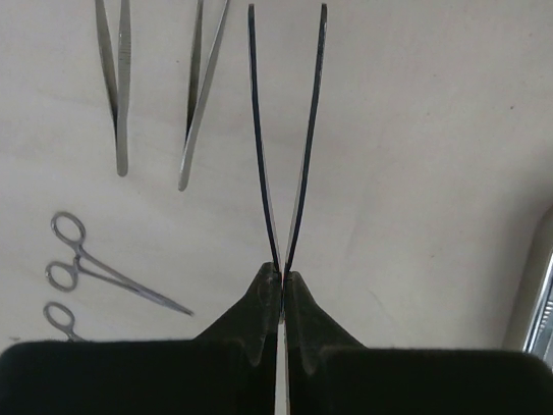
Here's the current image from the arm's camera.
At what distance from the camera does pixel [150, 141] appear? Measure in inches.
I'd estimate 10.0 inches.
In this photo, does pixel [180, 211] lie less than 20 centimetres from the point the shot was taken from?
No.
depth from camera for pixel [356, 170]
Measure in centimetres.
About 22.4 centimetres.
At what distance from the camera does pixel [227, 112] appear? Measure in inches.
Pixel [227, 112] sits about 9.2 inches away.
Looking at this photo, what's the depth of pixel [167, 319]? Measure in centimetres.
About 30.0 centimetres.
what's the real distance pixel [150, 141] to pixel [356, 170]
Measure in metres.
It comes to 0.131 metres.
